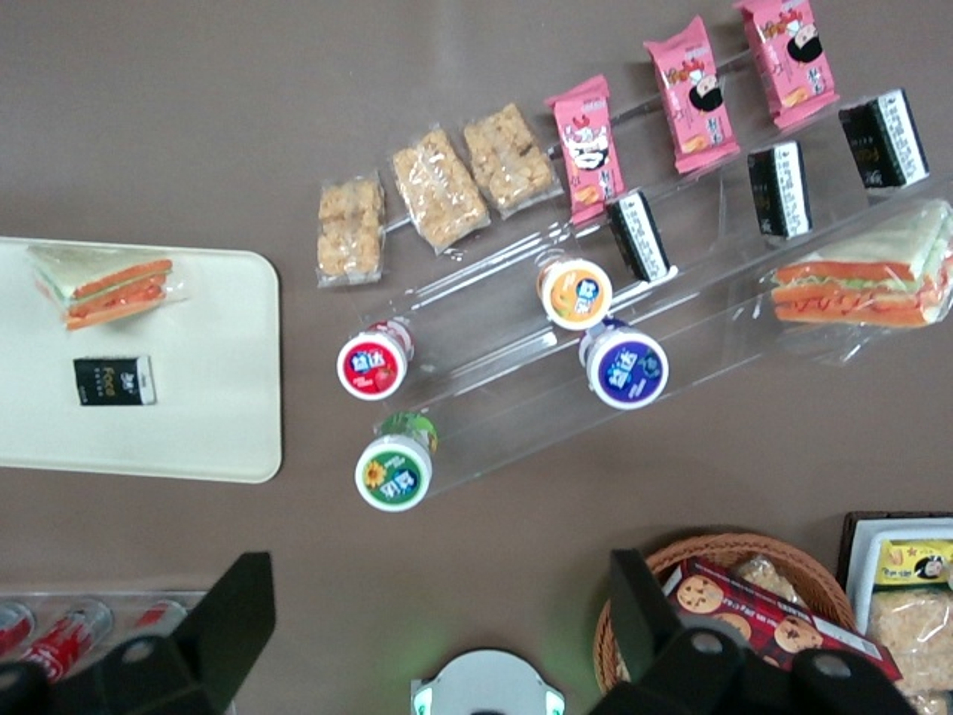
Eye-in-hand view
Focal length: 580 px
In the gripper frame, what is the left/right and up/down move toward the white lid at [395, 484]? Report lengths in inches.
To line the gripper up with the white lid at [395, 484] in its own frame, it should move 2.2in left and 2.9in down.
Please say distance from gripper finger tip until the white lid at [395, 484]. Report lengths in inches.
The distance from the fingertips to the white lid at [395, 484] is 10.9in.
